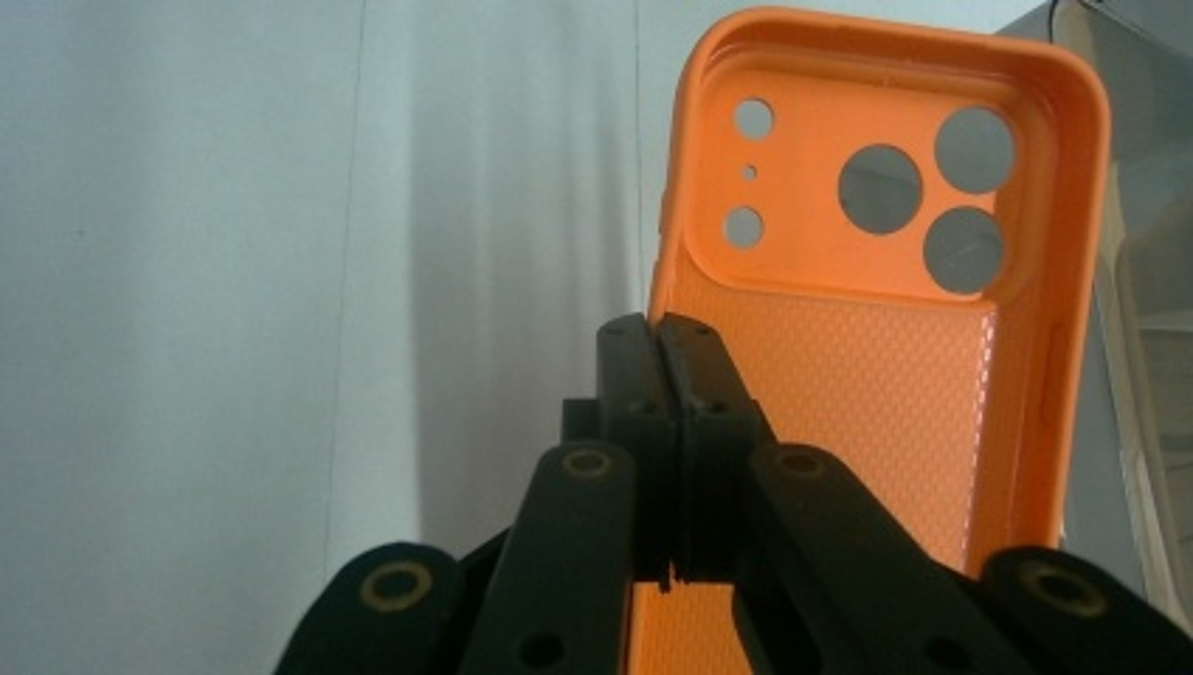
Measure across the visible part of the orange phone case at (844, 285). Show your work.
Physical size: about 6.4 cm
Edge pixels: (660, 262), (1085, 317)
Size in the image = sqrt((1085 - 660)^2 + (317 - 262)^2) = 429 px
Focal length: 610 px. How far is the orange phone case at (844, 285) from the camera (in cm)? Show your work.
Distance from the camera = focal length * physical size / size in the image = 610 * 6.4 / 429 = 9.1 cm
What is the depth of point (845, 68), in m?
0.092
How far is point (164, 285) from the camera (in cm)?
14.4
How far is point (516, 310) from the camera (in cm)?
18.5
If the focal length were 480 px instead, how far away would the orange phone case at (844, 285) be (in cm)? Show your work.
Distance from the camera = focal length * physical size / size in the image = 480 * 6.4 / 429 = 7.2 cm
